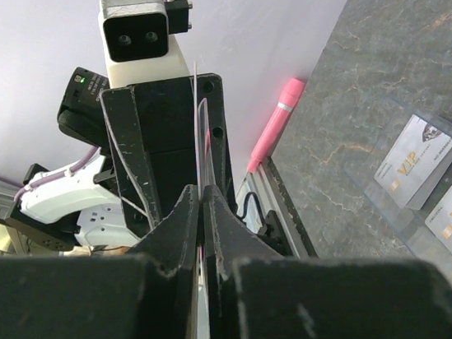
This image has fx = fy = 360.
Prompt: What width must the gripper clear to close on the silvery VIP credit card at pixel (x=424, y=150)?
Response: 6.0 centimeters, roughly.

